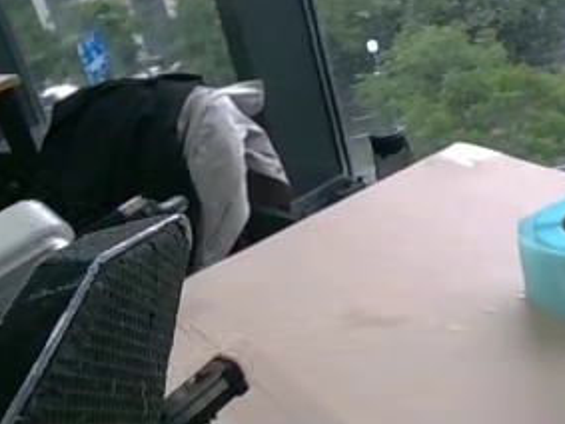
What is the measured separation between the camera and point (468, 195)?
0.727 metres

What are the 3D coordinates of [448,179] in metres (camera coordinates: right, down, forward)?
(0.164, -0.032, 0.769)

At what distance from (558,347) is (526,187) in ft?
0.784

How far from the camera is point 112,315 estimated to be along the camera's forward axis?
0.080 meters

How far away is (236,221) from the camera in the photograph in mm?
998

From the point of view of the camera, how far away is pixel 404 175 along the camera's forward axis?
0.806 metres

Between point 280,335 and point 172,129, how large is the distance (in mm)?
465

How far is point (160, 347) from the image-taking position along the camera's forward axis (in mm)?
92

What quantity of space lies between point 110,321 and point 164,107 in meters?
0.963

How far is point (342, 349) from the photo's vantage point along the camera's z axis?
57.2 cm

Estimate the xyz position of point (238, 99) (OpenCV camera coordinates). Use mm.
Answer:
(-52, -142, 1014)

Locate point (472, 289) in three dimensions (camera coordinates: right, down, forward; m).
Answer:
(0.144, 0.059, 0.591)

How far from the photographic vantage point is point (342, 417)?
0.511 metres

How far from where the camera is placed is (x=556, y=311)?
536 millimetres

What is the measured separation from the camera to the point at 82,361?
7.4 cm
